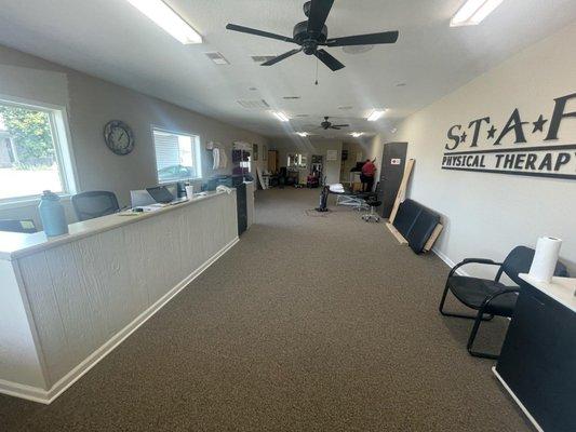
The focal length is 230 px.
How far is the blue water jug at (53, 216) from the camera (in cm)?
145.5
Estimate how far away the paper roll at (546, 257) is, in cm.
141.0
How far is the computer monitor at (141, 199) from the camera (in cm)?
253.7
